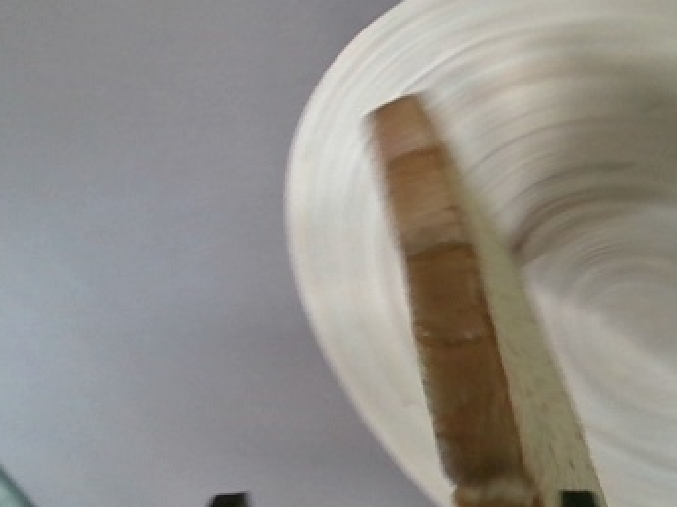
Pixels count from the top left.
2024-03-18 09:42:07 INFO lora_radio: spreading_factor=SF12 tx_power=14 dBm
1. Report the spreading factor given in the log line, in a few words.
SF12
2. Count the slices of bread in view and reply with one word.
One
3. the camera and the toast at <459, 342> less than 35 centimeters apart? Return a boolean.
true
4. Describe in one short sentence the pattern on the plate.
The plate has curved, concentric streaks in pale and brownish tones.
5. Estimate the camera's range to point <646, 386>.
Depth: 27.7 centimeters.
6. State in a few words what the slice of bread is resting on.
On a round, pale plate
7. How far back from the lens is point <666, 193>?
I'd estimate 22.0 centimeters.
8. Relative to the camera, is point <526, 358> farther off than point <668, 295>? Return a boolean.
false
